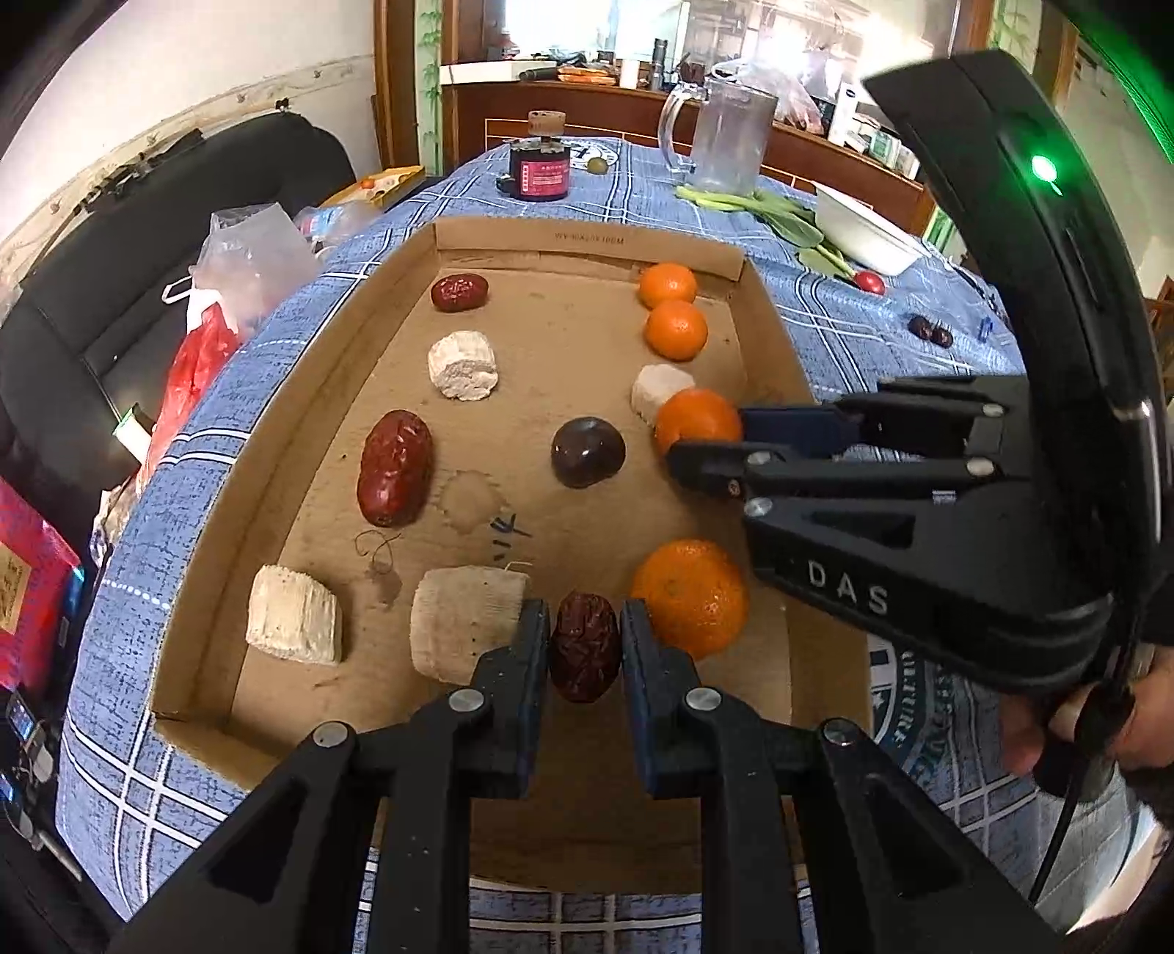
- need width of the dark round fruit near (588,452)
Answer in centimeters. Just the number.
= 2.8
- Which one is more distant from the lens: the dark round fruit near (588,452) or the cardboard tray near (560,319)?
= cardboard tray
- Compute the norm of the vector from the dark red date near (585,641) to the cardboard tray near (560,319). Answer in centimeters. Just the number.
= 18.4
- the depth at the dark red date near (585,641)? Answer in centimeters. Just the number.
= 11.2
